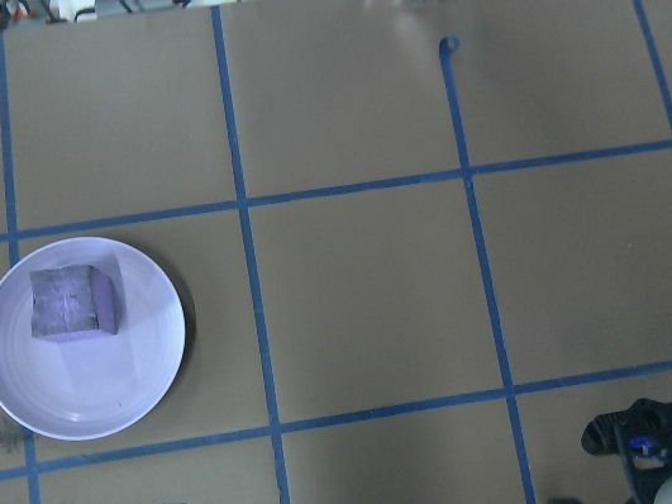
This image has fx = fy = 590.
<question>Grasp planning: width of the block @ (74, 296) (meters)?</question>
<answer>0.071 meters</answer>
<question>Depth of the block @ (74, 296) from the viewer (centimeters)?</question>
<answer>53.8 centimeters</answer>
